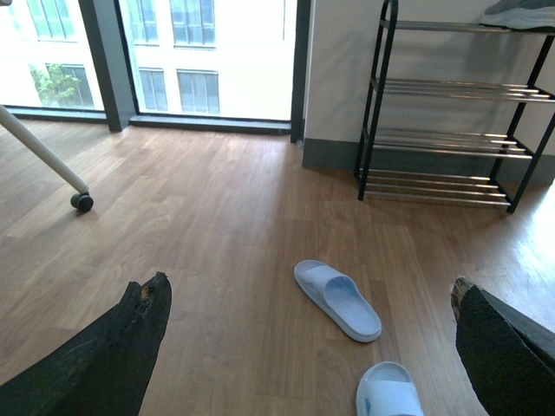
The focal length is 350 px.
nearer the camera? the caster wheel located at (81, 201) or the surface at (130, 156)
the caster wheel located at (81, 201)
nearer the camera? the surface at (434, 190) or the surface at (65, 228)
the surface at (65, 228)
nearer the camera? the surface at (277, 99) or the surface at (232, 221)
the surface at (232, 221)
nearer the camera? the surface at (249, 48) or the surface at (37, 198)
the surface at (37, 198)
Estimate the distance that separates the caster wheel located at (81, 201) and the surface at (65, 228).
approx. 3.7 in
